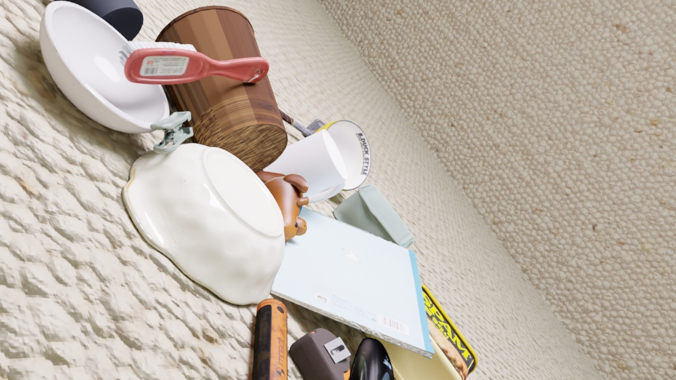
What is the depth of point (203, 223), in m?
0.570
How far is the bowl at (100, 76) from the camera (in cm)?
58.6
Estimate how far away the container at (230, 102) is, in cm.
72.7
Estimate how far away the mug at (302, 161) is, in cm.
82.7
